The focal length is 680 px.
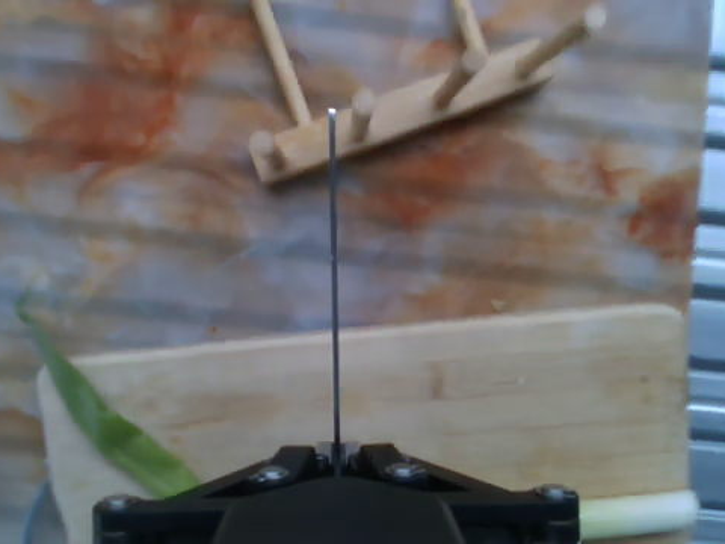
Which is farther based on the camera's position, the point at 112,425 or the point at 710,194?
the point at 710,194

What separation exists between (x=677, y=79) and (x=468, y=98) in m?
0.112

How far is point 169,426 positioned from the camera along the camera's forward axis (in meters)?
0.347

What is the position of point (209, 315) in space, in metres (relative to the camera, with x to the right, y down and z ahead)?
(-0.081, 0.023, 0.357)

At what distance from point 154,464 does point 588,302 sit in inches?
9.46

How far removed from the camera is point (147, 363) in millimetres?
343

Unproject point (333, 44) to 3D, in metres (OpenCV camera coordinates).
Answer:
(-0.015, -0.115, 0.345)

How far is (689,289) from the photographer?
367 mm

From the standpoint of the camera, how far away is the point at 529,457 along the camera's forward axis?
1.172 ft

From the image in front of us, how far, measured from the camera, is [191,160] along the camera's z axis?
34.8cm

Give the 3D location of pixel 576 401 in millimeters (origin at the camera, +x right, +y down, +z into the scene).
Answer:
(110, 66, 355)

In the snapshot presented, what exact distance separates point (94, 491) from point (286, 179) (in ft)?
0.615

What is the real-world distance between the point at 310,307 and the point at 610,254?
0.161 meters

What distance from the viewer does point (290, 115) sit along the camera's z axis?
34.8cm

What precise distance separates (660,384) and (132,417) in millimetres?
270

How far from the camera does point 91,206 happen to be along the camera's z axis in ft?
1.144

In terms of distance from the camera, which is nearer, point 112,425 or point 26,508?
point 112,425

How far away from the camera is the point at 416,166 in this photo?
0.353m

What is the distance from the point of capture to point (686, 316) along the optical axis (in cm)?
36.8

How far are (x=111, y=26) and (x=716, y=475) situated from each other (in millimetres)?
399
